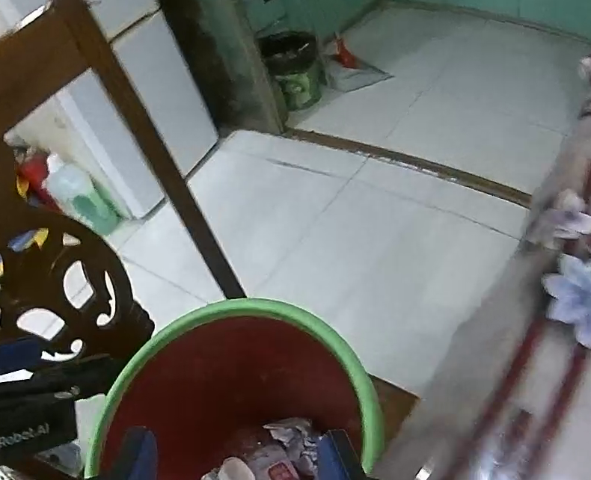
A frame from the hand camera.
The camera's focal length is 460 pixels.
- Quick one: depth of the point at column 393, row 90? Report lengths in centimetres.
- Around 178.8 centimetres.
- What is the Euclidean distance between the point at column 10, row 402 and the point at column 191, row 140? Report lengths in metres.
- Around 1.632 metres.
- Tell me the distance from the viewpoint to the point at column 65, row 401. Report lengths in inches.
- Around 5.8 inches.
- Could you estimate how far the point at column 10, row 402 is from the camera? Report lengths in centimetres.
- Around 13.4 centimetres.
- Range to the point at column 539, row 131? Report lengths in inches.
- Around 57.9 inches.
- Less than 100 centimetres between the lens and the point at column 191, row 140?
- No.
